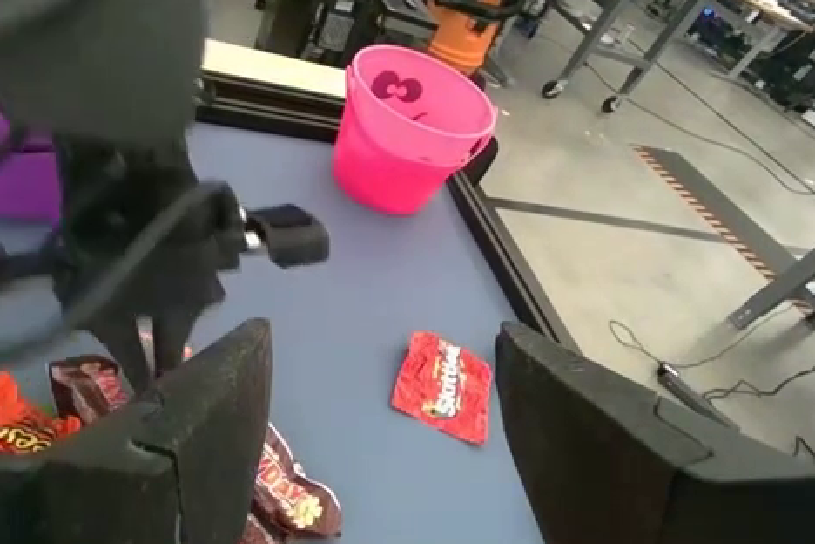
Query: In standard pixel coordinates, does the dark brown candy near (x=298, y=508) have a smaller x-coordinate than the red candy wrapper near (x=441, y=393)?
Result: Yes.
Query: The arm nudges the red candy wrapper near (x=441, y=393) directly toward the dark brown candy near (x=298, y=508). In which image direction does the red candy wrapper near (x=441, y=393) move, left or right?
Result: Left.
